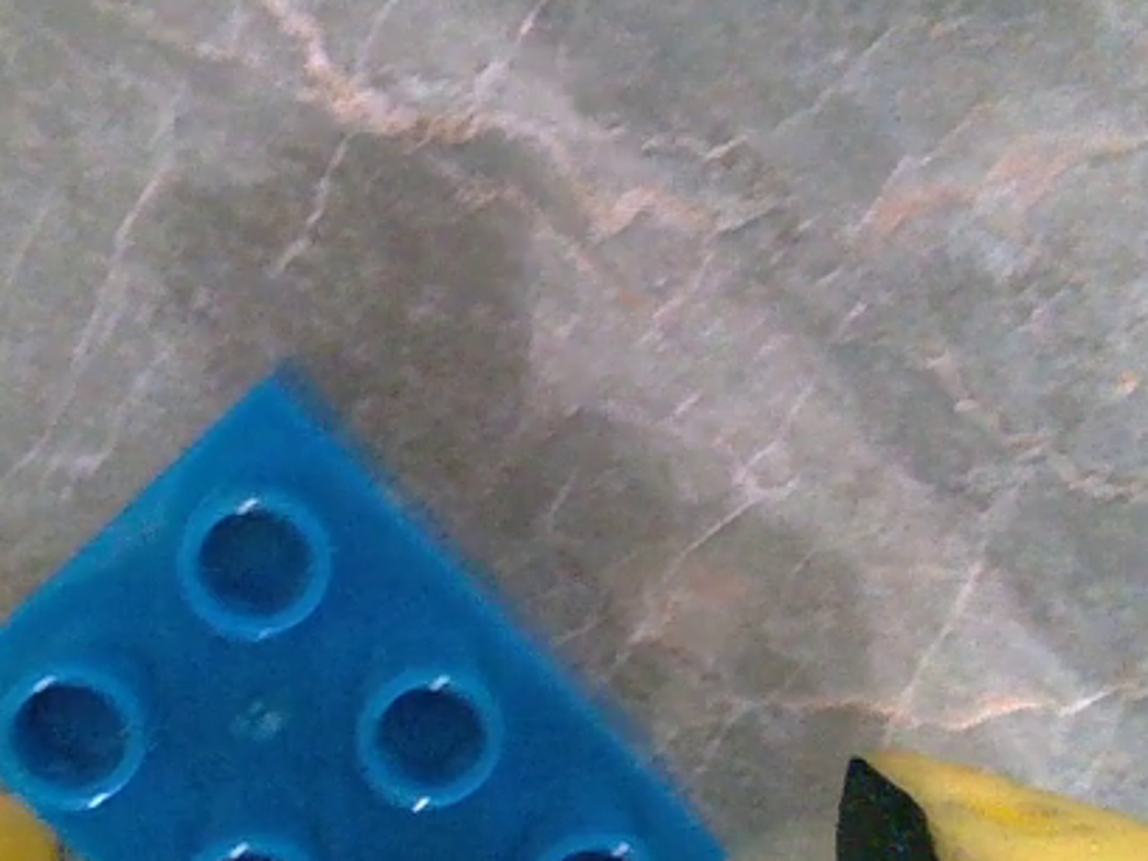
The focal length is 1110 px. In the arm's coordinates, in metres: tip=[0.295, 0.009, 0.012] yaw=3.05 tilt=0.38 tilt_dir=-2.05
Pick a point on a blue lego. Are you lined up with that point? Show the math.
Blue lego: at (330, 769)
Going straight down, the gripper lands at: (461, 814)
Error right in the picture ≈ -0.011 m
Error up in the picture ≈ 0.013 m
Picture right, in the arm's axes = (cos(yaw), sin(yaw)) = (cos(3.05), sin(3.05)) = (-0.996, 0.091)
Picture up, in the arm's axes = (-sin(yaw), cos(yaw)) = (-0.091, -0.996)
Move = error right · picture right + error up · picture up = -0.011 · (-0.996, 0.091) + 0.013 · (-0.091, -0.996) = (0.010, -0.014) m
Target = tip + move = (0.295, 0.009) + (0.010, -0.014) = (0.305, -0.005) m
Length of the move = √(0.010² + (-0.014)²) = 0.017 m
Lined up (within 0.02 m)? 0.017 < 0.02, so yes
